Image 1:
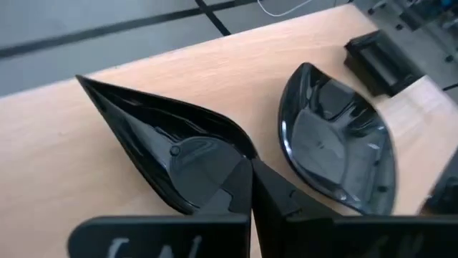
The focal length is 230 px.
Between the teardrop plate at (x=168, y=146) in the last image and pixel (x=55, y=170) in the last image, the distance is five centimetres.
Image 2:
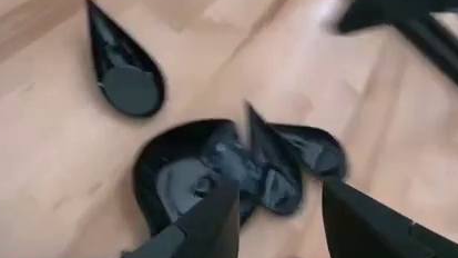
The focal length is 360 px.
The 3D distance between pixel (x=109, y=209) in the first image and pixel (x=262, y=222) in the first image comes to seven centimetres.
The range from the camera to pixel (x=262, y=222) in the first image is eight centimetres.
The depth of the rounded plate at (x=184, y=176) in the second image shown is twenty-four centimetres.
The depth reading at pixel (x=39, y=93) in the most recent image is twenty-five centimetres.
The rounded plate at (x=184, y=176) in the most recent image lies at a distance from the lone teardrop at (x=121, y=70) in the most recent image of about nine centimetres.
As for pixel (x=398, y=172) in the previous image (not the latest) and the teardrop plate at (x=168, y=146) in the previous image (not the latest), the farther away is pixel (x=398, y=172) in the previous image (not the latest).
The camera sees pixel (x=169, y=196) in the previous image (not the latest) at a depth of eleven centimetres.
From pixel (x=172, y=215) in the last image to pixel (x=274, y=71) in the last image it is eighteen centimetres.
